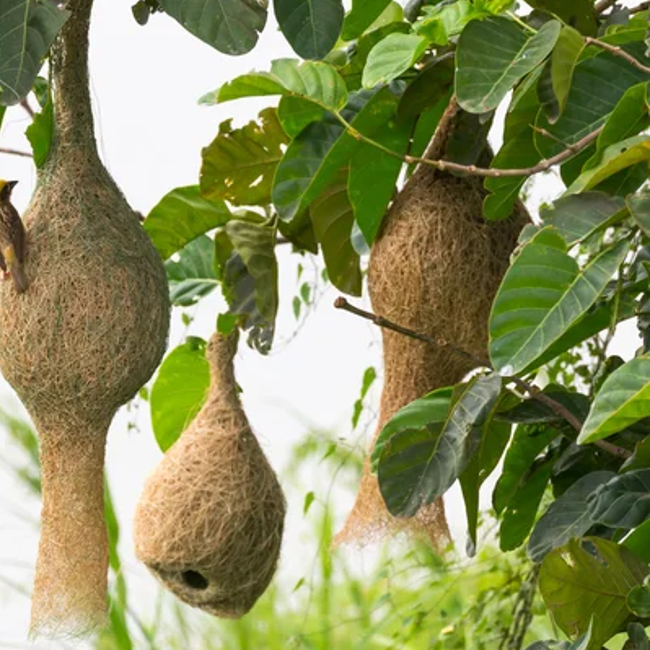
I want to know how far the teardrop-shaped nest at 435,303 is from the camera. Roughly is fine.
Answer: 2.6 m
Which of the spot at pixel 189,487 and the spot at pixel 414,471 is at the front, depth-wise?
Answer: the spot at pixel 414,471
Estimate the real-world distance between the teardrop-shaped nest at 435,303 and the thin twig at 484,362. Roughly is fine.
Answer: 0.1 m
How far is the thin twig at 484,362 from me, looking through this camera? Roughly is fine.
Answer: 2.5 m
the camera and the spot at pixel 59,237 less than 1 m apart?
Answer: no
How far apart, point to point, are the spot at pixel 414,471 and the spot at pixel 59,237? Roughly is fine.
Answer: 0.5 m
